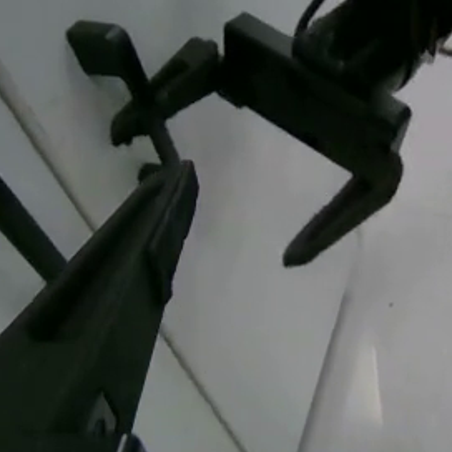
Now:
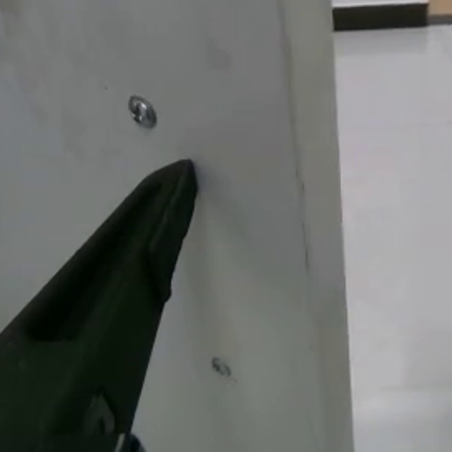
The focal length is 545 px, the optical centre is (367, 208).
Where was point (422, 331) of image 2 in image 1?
out of view
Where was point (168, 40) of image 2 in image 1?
out of view
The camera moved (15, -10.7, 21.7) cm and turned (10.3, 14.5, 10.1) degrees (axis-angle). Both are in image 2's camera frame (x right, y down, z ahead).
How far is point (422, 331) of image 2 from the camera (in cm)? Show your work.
Match in image 1: out of view, so can't triangulate
Depth ≈ 85.7 cm
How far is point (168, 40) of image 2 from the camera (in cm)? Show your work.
Match in image 1: out of view, so can't triangulate
Depth ≈ 11.3 cm
